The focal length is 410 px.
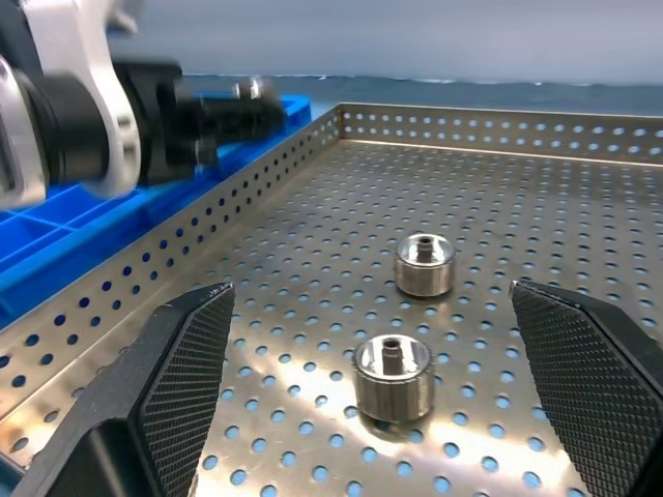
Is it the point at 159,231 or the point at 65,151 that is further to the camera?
the point at 159,231

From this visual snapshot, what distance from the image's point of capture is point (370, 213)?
0.358 meters

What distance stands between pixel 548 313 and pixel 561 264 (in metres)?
0.224

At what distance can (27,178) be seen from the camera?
6.95 inches

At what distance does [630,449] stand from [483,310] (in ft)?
0.637

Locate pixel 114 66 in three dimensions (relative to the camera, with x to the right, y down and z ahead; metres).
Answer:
(-0.100, -0.087, 0.197)

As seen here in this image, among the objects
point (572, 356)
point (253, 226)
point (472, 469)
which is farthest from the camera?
point (253, 226)

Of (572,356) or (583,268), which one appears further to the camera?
(583,268)

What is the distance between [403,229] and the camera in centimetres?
33.3

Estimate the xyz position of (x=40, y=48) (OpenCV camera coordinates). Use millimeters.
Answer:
(-130, -92, 188)

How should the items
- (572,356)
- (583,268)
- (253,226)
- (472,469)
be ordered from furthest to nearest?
1. (253,226)
2. (583,268)
3. (472,469)
4. (572,356)

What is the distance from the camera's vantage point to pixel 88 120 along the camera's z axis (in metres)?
0.189

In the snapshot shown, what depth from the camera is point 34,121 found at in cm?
17.3

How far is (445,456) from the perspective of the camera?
0.183 meters

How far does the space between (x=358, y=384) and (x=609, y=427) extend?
0.432 feet

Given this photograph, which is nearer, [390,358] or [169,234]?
[390,358]

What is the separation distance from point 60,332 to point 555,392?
24.4 cm

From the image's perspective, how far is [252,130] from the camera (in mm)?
283

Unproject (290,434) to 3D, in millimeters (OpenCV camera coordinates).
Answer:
(-16, 91, 200)

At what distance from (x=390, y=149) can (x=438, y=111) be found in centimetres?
6.7

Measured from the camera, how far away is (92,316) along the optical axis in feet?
0.800

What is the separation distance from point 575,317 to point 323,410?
154 mm

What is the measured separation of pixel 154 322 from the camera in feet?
0.245
